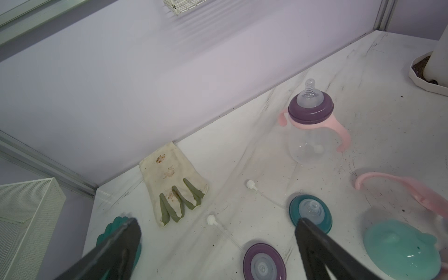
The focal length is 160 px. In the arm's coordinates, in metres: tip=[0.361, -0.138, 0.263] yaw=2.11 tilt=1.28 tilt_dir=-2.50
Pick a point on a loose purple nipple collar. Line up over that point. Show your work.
Loose purple nipple collar: pixel (264, 264)
Spot straight below the gripper: (267, 279)
Offset right in the picture ≈ 0.000 m
Offset up in the picture ≈ 0.014 m
Picture right, in the arm's axes = (cos(yaw), sin(yaw)) = (cos(2.11), sin(2.11)) = (-0.513, 0.858)
Picture up, in the arm's axes = (-sin(yaw), cos(yaw)) = (-0.858, -0.513)
Move = offset right × picture right + offset up × picture up = 0.000 × (-0.513, 0.858) + 0.014 × (-0.858, -0.513) = (-0.012, -0.007) m
Goal = tip + move = (0.361, -0.138) + (-0.012, -0.007) = (0.349, -0.145) m
Length of the move = √((-0.012)² + (-0.007)²) = 0.014 m
Lined up already (within 0.02 m)? 0.014 < 0.02, so yes
